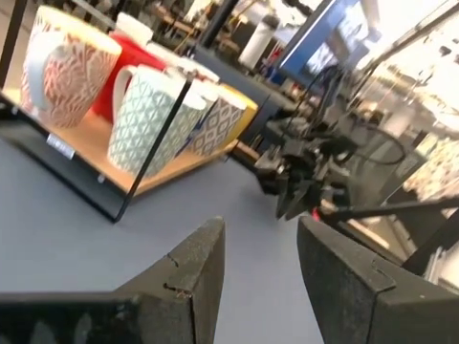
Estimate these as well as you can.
### how far left right up down to get on the white handle at pixel x=47, y=43
Left: 19.1 centimeters, up: 7.4 centimeters.

### how far forward must the claw go to be level with the red mug at pixel x=134, y=56
30.9 centimeters.

### Relative to the hand, does the red mug at pixel x=134, y=56 fall on the left or right?
Left.

### How far up or down in the gripper frame must the TCP shift to be aligned with the red mug at pixel x=134, y=56?
Up: 6.2 centimeters.

### How far must the end effector move forward until its tips are level with the white handle at pixel x=47, y=43?
22.5 centimeters.

